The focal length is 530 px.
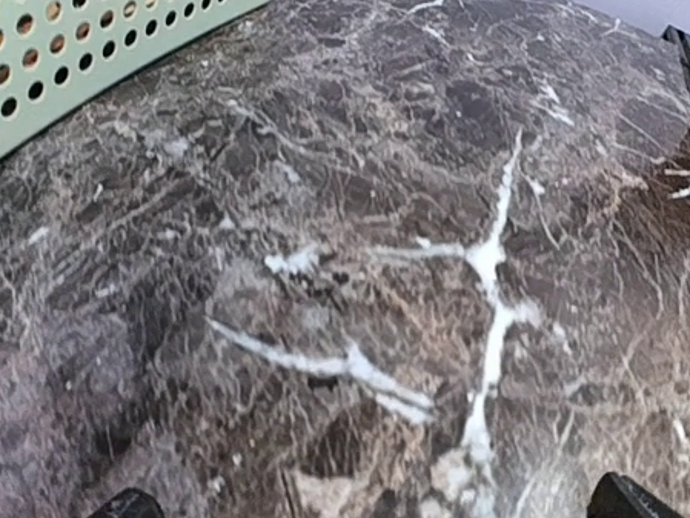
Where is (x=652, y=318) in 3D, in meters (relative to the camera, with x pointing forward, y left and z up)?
(0.177, -0.117, -0.024)

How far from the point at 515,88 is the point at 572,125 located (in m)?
0.042

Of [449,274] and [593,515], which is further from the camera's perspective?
[449,274]

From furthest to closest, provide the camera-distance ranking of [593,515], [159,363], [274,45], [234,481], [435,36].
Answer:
[435,36] → [274,45] → [159,363] → [234,481] → [593,515]

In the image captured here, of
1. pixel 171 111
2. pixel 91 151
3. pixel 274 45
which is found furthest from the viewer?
pixel 274 45

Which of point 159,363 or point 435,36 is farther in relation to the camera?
point 435,36

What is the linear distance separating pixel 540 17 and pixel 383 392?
0.377 meters

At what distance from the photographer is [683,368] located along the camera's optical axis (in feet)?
0.533

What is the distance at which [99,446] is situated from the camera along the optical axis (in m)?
0.124

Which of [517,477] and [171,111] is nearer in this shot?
[517,477]

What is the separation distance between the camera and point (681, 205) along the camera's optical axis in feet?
0.761

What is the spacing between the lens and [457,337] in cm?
16.3

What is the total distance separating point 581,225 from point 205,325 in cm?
15.7

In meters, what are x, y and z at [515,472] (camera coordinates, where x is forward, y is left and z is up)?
(0.133, -0.047, -0.060)

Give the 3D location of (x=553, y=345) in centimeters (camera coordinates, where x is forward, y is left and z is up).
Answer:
(16.5, -6.9, -2.9)

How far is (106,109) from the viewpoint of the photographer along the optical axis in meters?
0.225

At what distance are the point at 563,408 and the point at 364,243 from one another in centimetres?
8.7

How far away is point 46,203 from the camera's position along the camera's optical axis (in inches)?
7.09

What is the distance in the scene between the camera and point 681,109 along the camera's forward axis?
12.44 inches

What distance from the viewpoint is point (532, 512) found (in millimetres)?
125

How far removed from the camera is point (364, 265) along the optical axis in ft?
0.590

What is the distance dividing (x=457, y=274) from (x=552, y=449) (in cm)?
6.9

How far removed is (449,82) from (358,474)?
223mm
